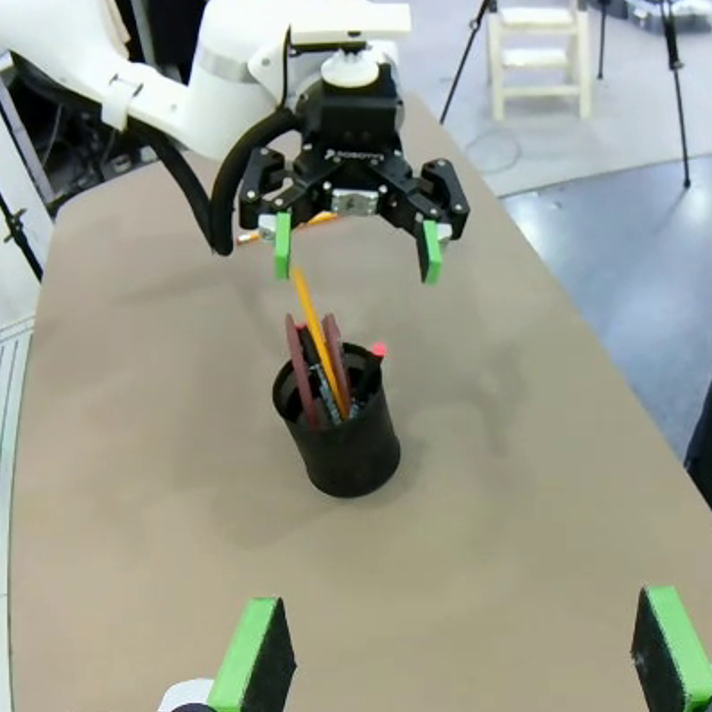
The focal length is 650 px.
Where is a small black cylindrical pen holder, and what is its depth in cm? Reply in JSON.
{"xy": [350, 456], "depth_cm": 48.2}
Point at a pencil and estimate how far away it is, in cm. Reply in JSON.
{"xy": [314, 325], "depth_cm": 47.0}
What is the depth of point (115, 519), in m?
0.529
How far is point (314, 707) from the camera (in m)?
0.426
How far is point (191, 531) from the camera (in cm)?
51.7
